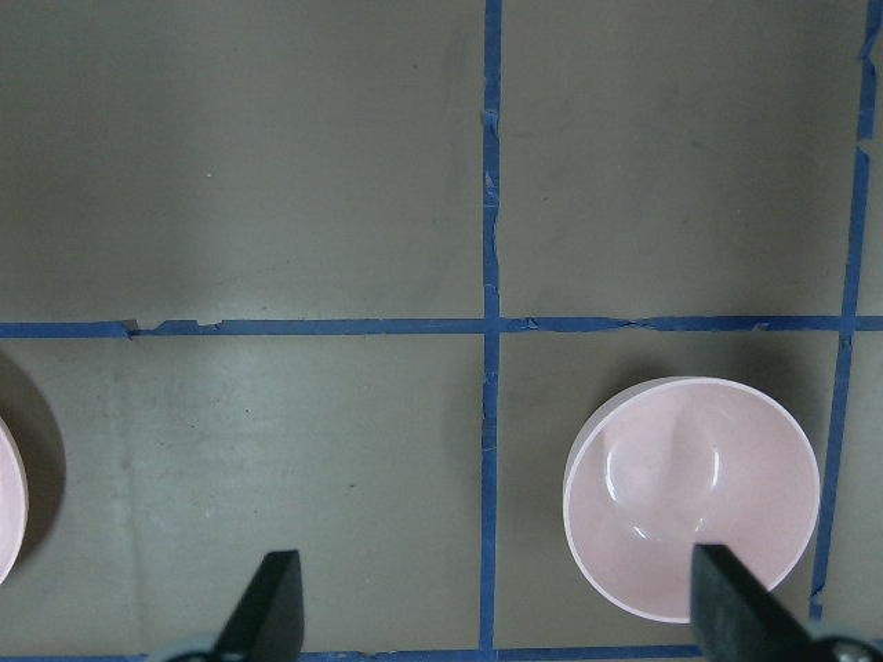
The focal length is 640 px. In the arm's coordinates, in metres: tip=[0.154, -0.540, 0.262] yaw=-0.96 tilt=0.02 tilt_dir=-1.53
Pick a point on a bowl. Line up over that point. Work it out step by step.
Bowl: pixel (689, 497)
Going straight down, the gripper lands at: (457, 379)
Error right in the picture ≈ 0.156 m
Error up in the picture ≈ -0.085 m
Picture right, in the arm's axes = (cos(yaw), sin(yaw)) = (cos(-0.96), sin(-0.96)) = (0.574, -0.819)
Picture up, in the arm's axes = (-sin(yaw), cos(yaw)) = (0.819, 0.574)
Move = error right * picture right + error up * picture up = 0.156 * (0.574, -0.819) + (-0.085) * (0.819, 0.574) = (0.020, -0.177) m
Target = tip + move = (0.154, -0.540) + (0.020, -0.177) = (0.174, -0.717) m
Distance to move = sqrt(0.020^2 + (-0.177)^2) = 0.178 m
Lined up before moving (within 0.02 m)? 0.178 >= 0.02, so no
